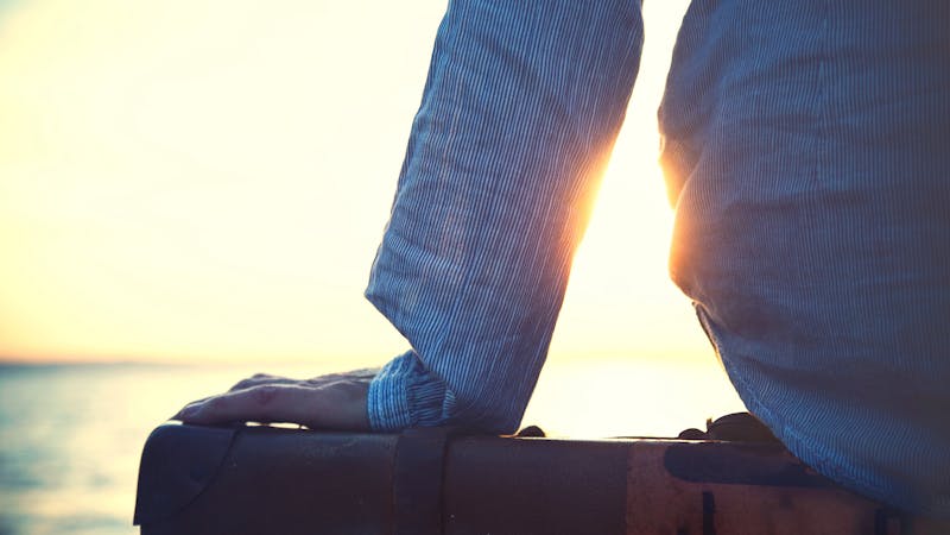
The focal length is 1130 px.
[request] The shirt cuff @ 405,396 — depth? (Unit: centimeters)
[reply] 89.2
[request] Estimate depth: the point at 423,190. (Unit: centimeters)
[reply] 86.1
[request] Tell me the distance from the viewpoint to the point at 777,241. (Unit: centimeters)
[reply] 80.2
[request] Taking 35 cm as the threshold, is the point at 416,230 beyond it from the camera? (Y/N)
[reply] Y.
[request] quick q: the point at 797,445 under 200 cm from the cam? (Y/N)
[reply] Y.
